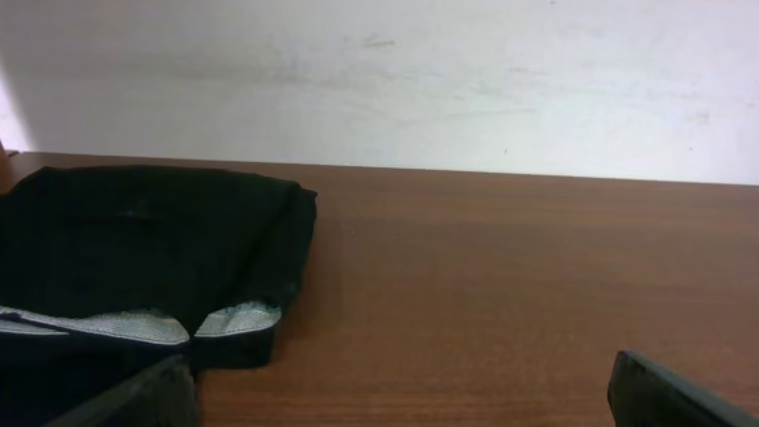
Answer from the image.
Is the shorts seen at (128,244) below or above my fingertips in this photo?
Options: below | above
above

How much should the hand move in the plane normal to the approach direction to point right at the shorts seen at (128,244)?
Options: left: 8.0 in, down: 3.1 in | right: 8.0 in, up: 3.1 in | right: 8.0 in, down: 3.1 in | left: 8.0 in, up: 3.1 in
left: 8.0 in, down: 3.1 in

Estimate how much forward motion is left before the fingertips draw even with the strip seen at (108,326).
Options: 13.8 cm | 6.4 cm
13.8 cm

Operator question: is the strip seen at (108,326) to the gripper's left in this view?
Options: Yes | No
Yes

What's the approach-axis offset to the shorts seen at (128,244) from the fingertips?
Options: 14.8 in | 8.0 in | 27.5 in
8.0 in

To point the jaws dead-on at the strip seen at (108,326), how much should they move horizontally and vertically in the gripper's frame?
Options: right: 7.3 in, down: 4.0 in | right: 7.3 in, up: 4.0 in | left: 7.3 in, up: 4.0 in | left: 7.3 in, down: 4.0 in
left: 7.3 in, down: 4.0 in

